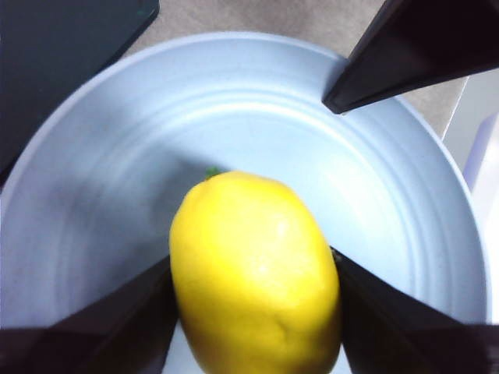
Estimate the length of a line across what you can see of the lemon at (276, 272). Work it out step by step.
Real size ≈ 4.9 cm
Edges: (171, 272), (337, 272)
Size in the image = 337 − 171 = 166 px
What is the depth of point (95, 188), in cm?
17.4
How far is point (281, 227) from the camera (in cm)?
9.7
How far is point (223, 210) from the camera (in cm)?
9.8
